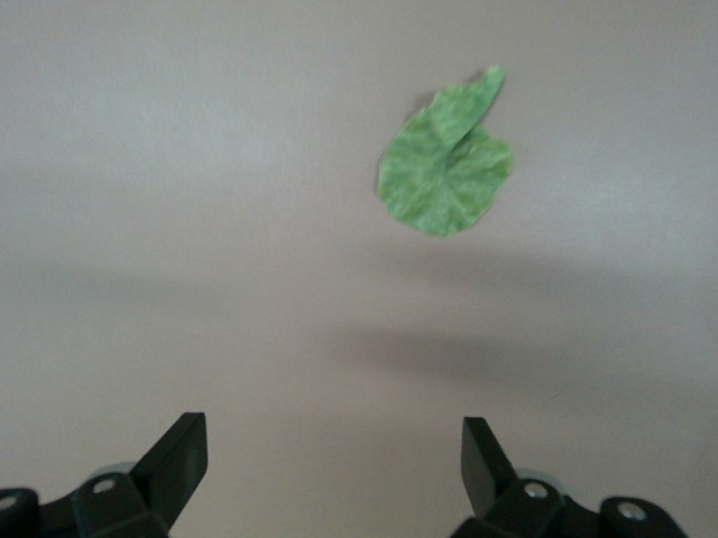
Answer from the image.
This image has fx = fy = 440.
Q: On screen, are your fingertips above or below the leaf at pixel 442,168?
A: The fingertips appear below the leaf at pixel 442,168 in the camera image.
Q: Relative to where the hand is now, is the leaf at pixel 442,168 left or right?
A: Easy: right.
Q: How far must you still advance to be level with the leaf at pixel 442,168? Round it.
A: The leaf at pixel 442,168 is 0.23 metres ahead.
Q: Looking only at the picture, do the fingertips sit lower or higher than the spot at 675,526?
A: In the picture, the fingertips appear higher than the spot at 675,526.
